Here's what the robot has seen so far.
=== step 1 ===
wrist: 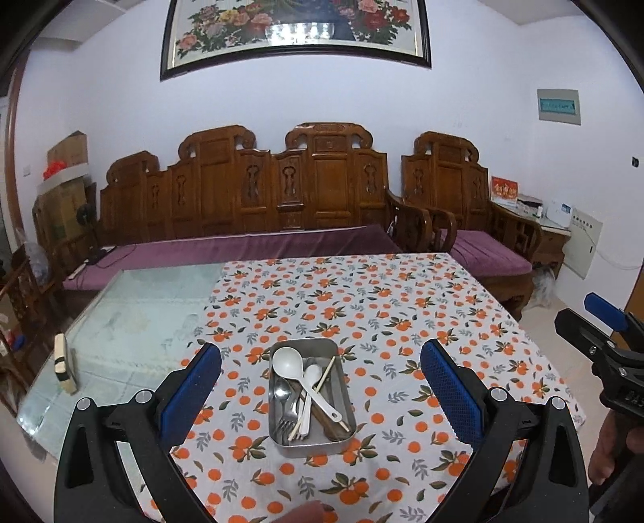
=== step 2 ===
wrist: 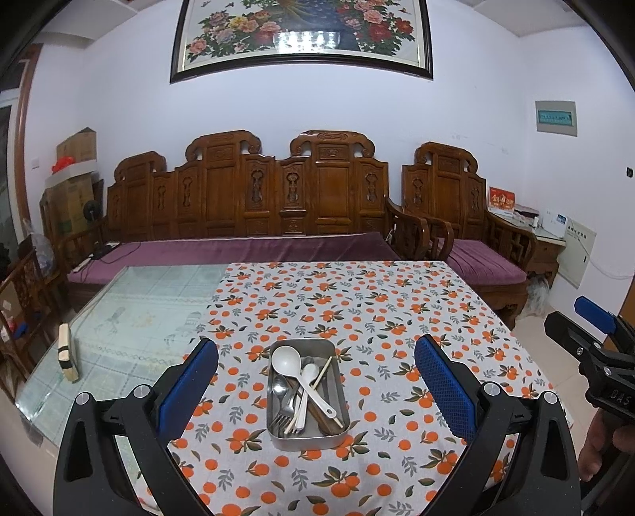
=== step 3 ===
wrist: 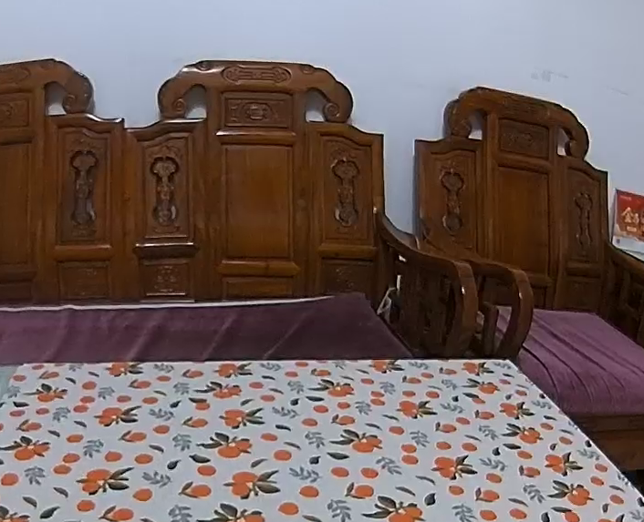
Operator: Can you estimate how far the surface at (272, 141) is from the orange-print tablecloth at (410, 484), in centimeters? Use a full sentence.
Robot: Measured point to point, the orange-print tablecloth at (410, 484) and the surface at (272, 141) are 110.2 cm apart.
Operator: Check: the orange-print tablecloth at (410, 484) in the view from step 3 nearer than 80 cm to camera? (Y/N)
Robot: Y
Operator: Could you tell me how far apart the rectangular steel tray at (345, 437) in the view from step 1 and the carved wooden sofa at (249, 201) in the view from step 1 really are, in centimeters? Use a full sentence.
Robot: The carved wooden sofa at (249, 201) in the view from step 1 lies at a distance from the rectangular steel tray at (345, 437) in the view from step 1 of about 136.1 cm.
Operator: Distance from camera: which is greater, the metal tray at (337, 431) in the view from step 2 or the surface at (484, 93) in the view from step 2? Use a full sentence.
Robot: Comparing the surface at (484, 93) in the view from step 2 and the metal tray at (337, 431) in the view from step 2, the more distant object is the surface at (484, 93) in the view from step 2.
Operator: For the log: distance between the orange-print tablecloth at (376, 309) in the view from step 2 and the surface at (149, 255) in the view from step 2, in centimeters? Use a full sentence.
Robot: From the orange-print tablecloth at (376, 309) in the view from step 2 to the surface at (149, 255) in the view from step 2 it is 131.5 cm.
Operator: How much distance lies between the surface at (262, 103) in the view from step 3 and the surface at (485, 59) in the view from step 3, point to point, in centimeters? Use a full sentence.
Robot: The real-world distance between the surface at (262, 103) in the view from step 3 and the surface at (485, 59) in the view from step 3 is approximately 70.2 cm.
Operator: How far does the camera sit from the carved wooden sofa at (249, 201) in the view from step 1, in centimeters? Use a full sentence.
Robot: Along the camera's viewing axis, the carved wooden sofa at (249, 201) in the view from step 1 is 139.5 cm out.
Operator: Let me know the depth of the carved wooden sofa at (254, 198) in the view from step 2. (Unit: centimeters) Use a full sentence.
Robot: The carved wooden sofa at (254, 198) in the view from step 2 lies at roughly 142.6 cm from the camera.
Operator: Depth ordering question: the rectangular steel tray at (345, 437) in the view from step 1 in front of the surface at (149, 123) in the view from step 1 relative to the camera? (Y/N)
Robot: Y
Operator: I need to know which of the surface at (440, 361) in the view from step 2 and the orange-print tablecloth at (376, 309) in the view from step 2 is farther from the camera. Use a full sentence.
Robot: Of the surface at (440, 361) in the view from step 2 and the orange-print tablecloth at (376, 309) in the view from step 2, the more distant from the viewpoint is the orange-print tablecloth at (376, 309) in the view from step 2.
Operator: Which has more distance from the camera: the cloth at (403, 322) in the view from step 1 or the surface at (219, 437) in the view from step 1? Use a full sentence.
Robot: Of the pair the surface at (219, 437) in the view from step 1 and the cloth at (403, 322) in the view from step 1, the one farther out is the cloth at (403, 322) in the view from step 1.
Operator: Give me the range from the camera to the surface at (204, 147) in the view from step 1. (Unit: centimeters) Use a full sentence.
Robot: Along the camera's viewing axis, the surface at (204, 147) in the view from step 1 is 127.2 cm out.
